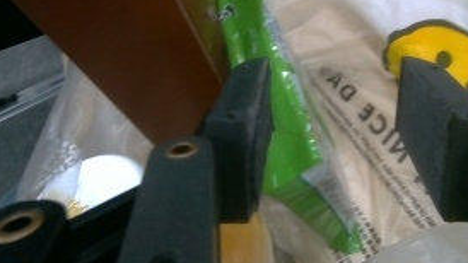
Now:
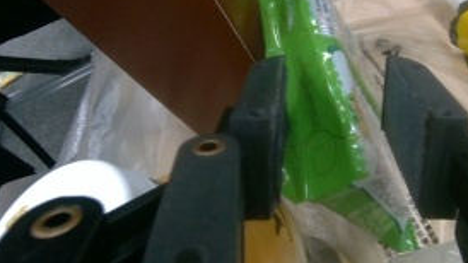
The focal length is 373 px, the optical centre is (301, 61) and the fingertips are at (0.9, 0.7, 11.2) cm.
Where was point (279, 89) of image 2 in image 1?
[260, 91]
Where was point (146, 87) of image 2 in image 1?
[119, 108]
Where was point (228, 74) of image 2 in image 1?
[188, 101]
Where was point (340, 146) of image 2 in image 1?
[297, 147]
